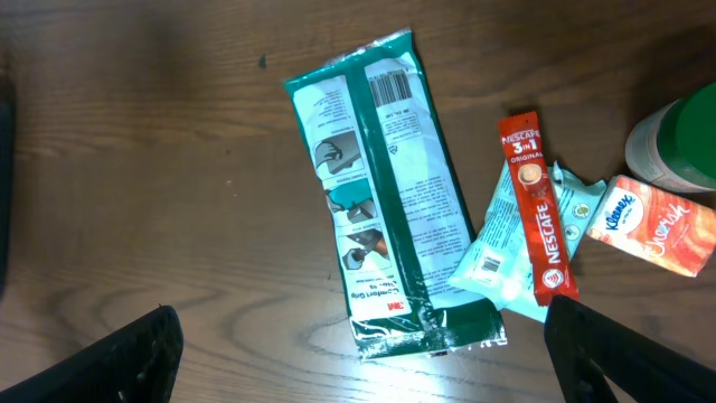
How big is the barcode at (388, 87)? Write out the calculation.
Physical span ~ 3.6 cm
Edges: (371, 92), (408, 82)
Span in pixels = sqrt((408 - 371)**2 + (92 - 82)**2) = 38 px
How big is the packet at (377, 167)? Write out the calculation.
Physical span ~ 30.1 cm
Edges: (343, 56), (434, 351)
Span in pixels = sqrt((434 - 343)**2 + (351 - 56)**2) = 309 px
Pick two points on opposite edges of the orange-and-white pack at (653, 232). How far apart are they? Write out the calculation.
Physical span ~ 5.1 cm
Edges: (643, 258), (669, 193)
Span in pixels = sqrt((669 - 643)**2 + (258 - 193)**2) = 70 px
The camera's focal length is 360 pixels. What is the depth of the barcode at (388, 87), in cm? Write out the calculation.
Distance from the camera = focal length * physical span / span in pixels = 360 * 3.6 / 38 = 34.1 cm
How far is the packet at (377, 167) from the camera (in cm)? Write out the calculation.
Distance from the camera = focal length * physical span / span in pixels = 360 * 30.1 / 309 = 35.1 cm
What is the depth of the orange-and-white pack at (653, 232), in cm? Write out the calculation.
Distance from the camera = focal length * physical span / span in pixels = 360 * 5.1 / 70 = 26.2 cm
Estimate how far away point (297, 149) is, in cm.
39.5
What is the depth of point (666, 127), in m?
0.234
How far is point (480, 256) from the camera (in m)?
0.308
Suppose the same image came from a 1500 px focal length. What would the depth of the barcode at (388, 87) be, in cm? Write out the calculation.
Distance from the camera = focal length * physical span / span in pixels = 1500 * 3.6 / 38 = 142.1 cm
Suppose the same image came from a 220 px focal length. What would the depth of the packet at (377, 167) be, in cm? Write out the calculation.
Distance from the camera = focal length * physical span / span in pixels = 220 * 30.1 / 309 = 21.4 cm
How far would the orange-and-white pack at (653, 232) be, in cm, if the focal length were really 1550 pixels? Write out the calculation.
Distance from the camera = focal length * physical span / span in pixels = 1550 * 5.1 / 70 = 112.9 cm
